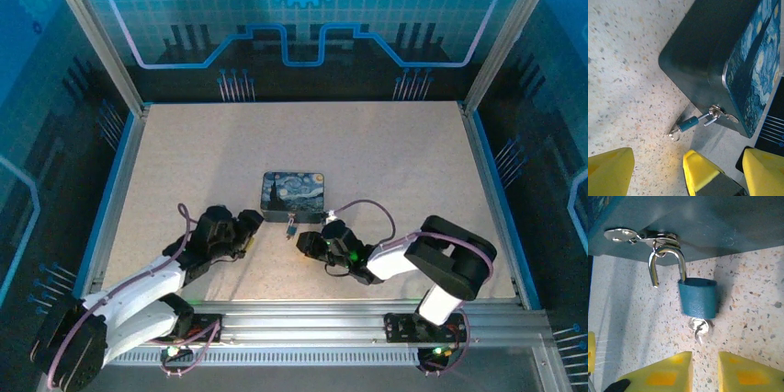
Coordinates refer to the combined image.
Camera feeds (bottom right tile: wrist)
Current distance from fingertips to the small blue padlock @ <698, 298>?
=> Approximately 36 millimeters
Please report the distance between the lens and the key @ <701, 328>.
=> Approximately 131 millimeters
